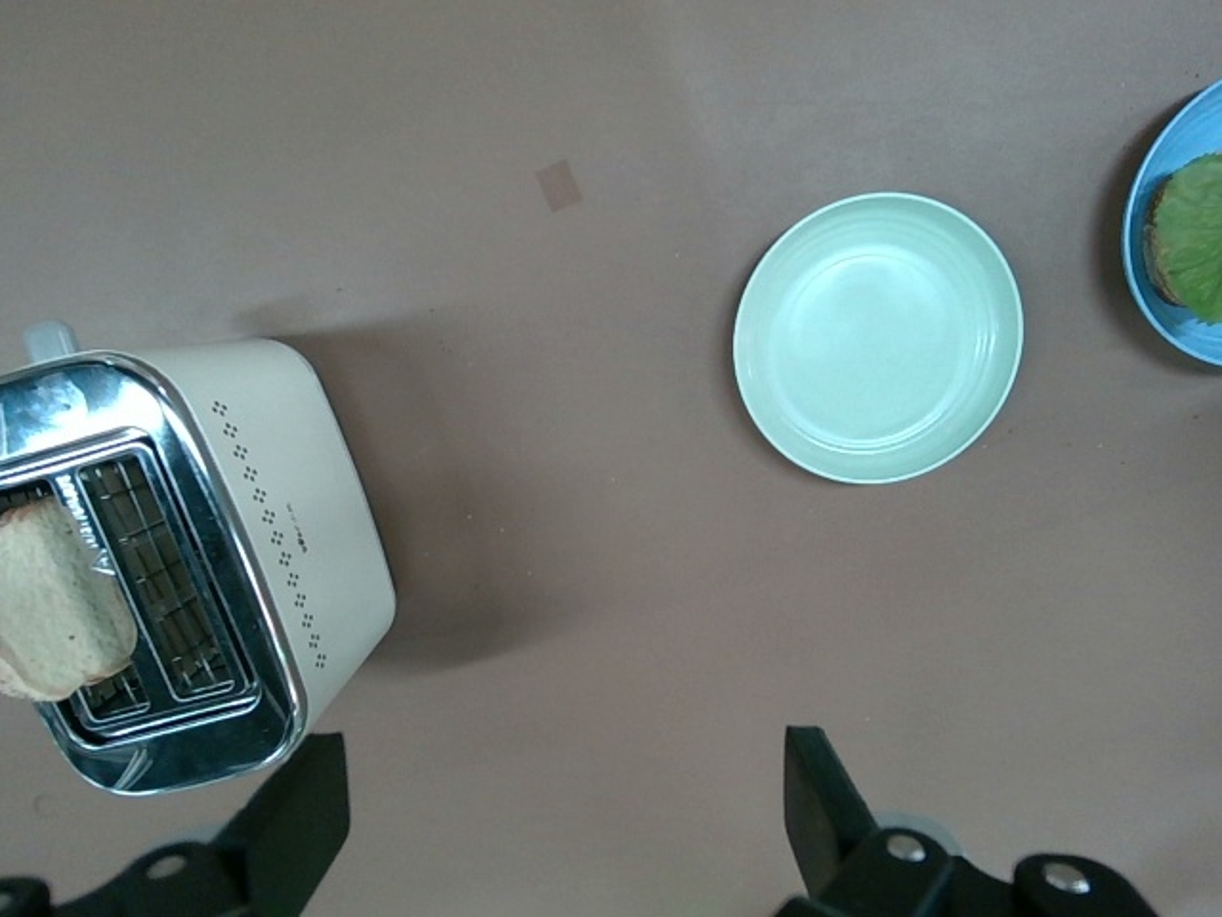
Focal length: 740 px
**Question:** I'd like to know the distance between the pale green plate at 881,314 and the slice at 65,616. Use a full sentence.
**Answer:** Measured point to point, the pale green plate at 881,314 and the slice at 65,616 are 532 millimetres apart.

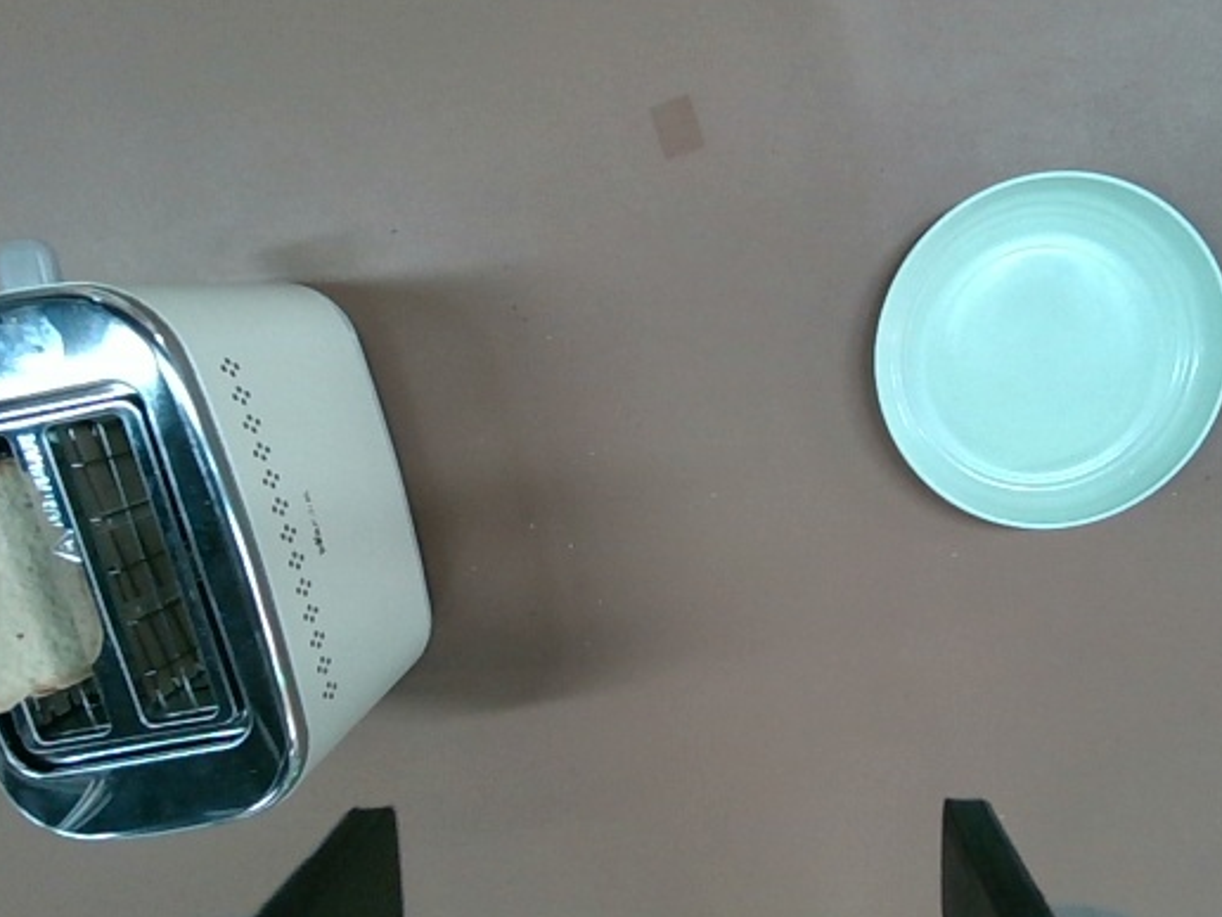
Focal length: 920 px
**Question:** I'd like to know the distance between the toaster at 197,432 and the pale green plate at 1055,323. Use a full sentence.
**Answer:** Measured point to point, the toaster at 197,432 and the pale green plate at 1055,323 are 437 millimetres apart.

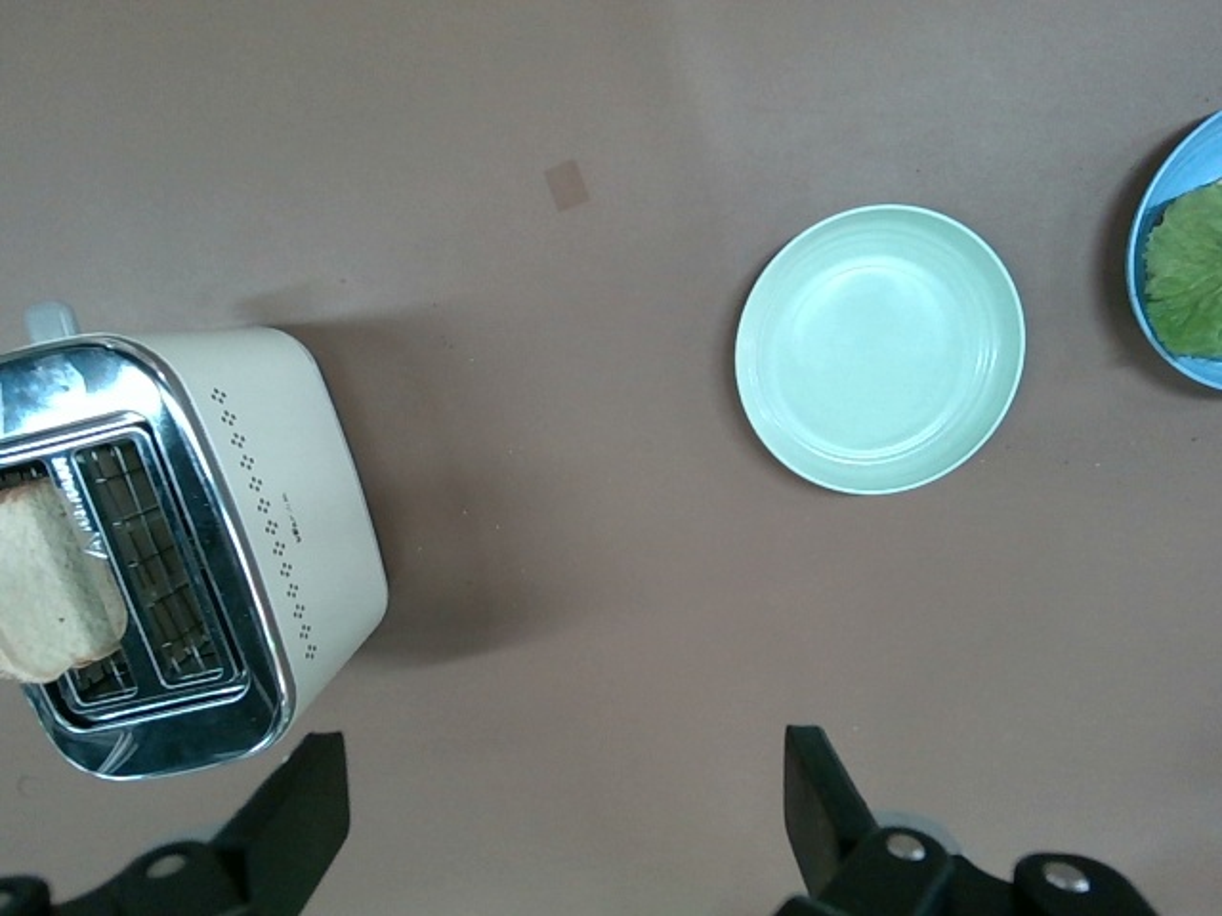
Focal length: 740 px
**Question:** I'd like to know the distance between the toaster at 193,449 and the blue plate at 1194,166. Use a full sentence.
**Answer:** Measured point to point, the toaster at 193,449 and the blue plate at 1194,166 are 644 millimetres apart.

